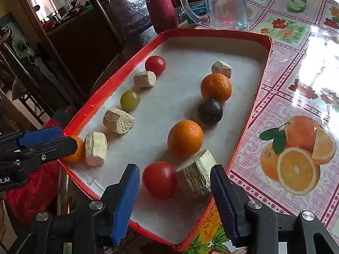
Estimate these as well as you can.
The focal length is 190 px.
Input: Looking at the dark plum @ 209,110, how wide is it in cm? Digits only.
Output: 2.7
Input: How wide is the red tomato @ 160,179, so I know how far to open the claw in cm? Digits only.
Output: 2.9
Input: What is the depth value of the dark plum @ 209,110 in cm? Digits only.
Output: 19.2
